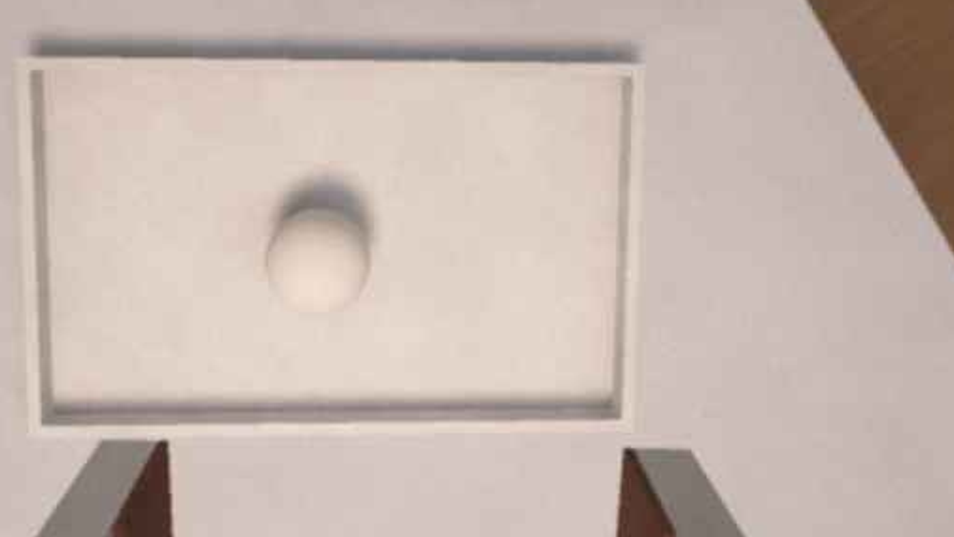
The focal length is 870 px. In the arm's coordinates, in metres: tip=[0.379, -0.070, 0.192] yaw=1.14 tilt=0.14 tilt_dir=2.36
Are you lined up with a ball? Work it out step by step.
Ball: at (318, 261)
Where the gripper would land: (372, 260)
Error right in the picture ≈ -0.022 m
Error up in the picture ≈ 0.007 m
Picture right, in the arm's axes = (cos(yaw), sin(yaw)) = (cos(1.14), sin(1.14)) = (0.418, 0.909)
Picture up, in the arm's axes = (-sin(yaw), cos(yaw)) = (-0.909, 0.418)
Move = error right × picture right + error up × picture up = -0.022 × (0.418, 0.909) + 0.007 × (-0.909, 0.418) = (-0.016, -0.017) m
Goal = tip + move = (0.379, -0.070) + (-0.016, -0.017) = (0.363, -0.087) m
Length of the move = √((-0.016)² + (-0.017)²) = 0.023 m
Lined up (within 0.02 m)? 0.023 ≥ 0.02, so no
